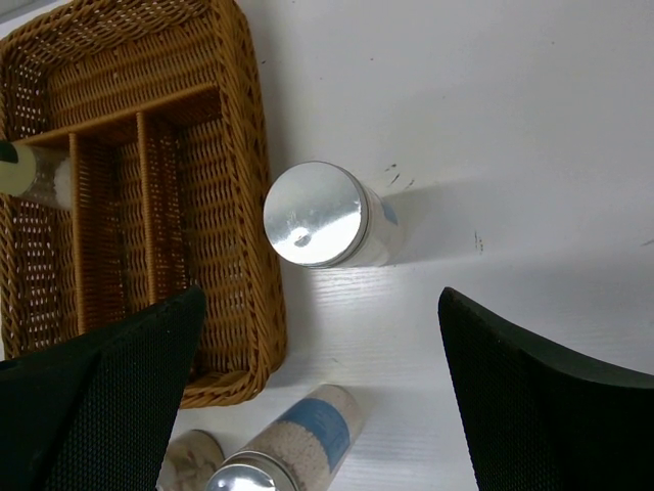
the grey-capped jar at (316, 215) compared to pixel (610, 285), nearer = grey-capped jar at (316, 215)
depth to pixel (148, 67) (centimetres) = 42.9
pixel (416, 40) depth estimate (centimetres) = 35.3
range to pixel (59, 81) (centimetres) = 46.7
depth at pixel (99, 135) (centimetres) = 40.3
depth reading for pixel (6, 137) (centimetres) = 42.2
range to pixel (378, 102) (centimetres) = 36.0
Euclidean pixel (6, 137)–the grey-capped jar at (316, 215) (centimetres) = 41.1
